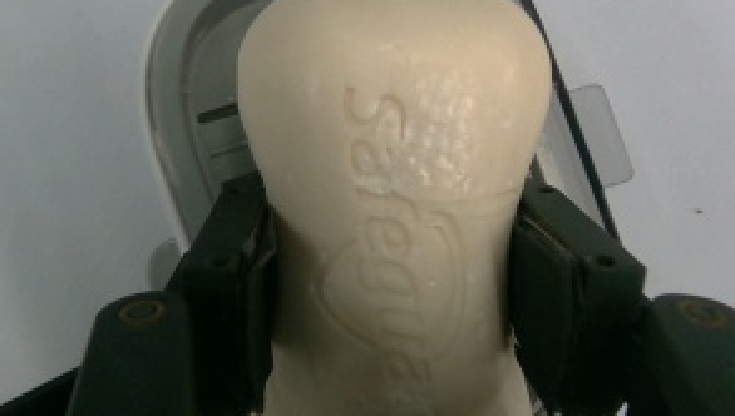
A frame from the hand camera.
**Question:** How much distance separates the camera from the spot at (56,196)? Answer in a sentence.
**Answer:** It's roughly 0.156 m from the lens.

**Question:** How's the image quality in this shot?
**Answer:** It's a bit soft and grainy with dim lighting, but the main subject is still readable.

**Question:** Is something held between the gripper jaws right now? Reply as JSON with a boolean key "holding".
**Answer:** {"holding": true}

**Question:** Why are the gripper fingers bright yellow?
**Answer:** They aren't, they're dark, nearly black.

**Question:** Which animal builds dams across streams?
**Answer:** The beaver

**Question:** The cream soap bar near (400,251) further away than the spot at (131,226)? Answer yes or no.
**Answer:** no

